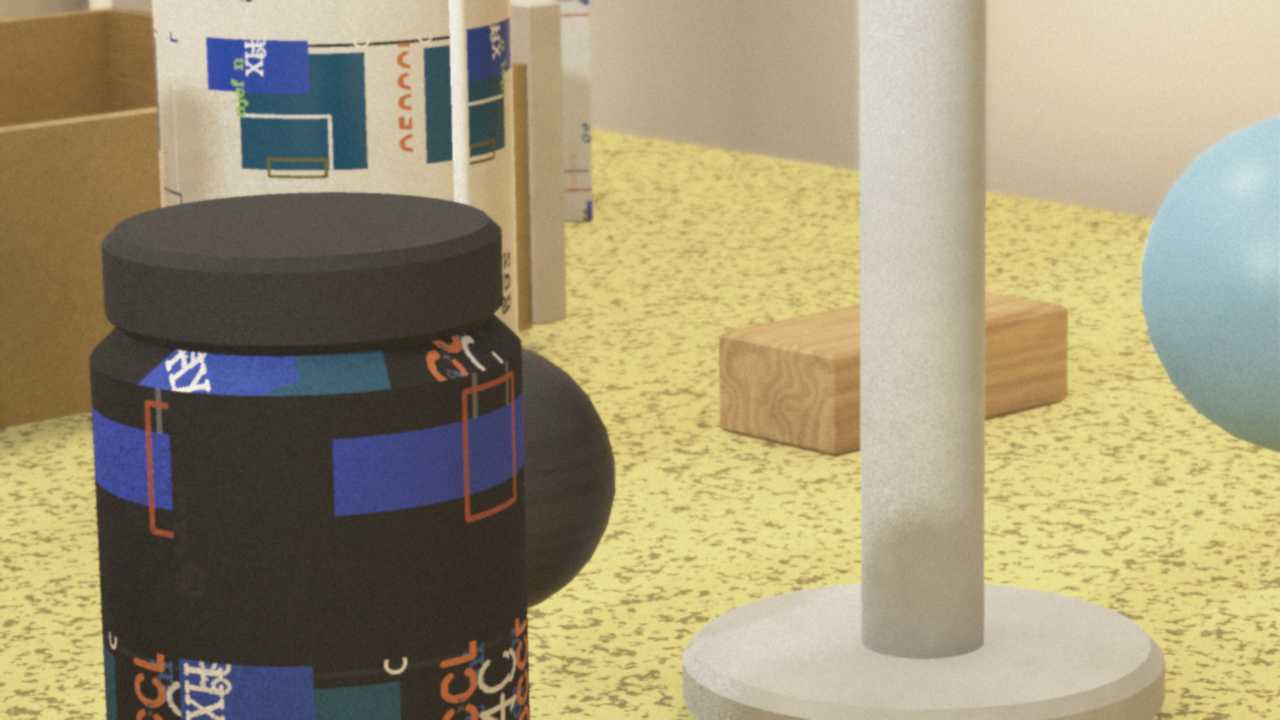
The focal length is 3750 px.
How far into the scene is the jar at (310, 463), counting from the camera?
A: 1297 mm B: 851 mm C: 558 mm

C: 558 mm

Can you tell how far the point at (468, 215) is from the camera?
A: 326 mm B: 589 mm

B: 589 mm

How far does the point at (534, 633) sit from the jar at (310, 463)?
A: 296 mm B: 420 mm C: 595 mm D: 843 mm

A: 296 mm

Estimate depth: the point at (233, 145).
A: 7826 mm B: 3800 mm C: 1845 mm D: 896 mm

D: 896 mm

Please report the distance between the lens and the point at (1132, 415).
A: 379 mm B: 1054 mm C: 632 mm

B: 1054 mm

